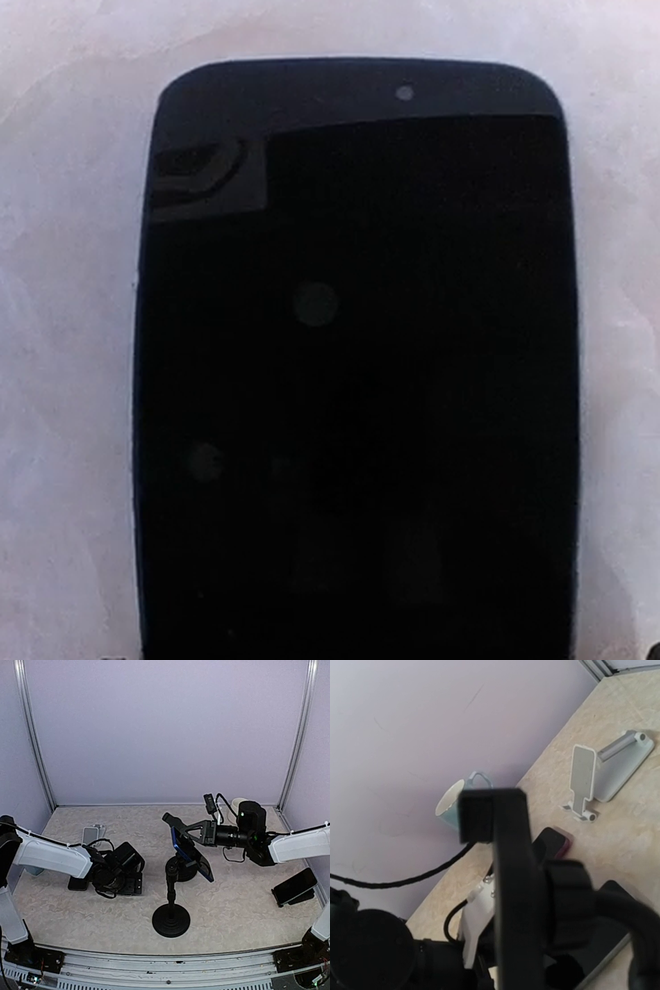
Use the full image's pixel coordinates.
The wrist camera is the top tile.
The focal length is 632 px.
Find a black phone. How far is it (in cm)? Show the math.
Position in the image: (355, 439)
Opposite edges: (134, 436), (579, 436)
Size in pixels = 579 − 134 = 445 px
True size ≈ 7.0 cm
Distance = focal length × true size / size in pixels = 632 × 7.0 / 445 = 9.9 cm
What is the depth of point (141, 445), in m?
0.09
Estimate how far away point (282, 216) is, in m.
0.10
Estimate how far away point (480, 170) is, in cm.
9.8
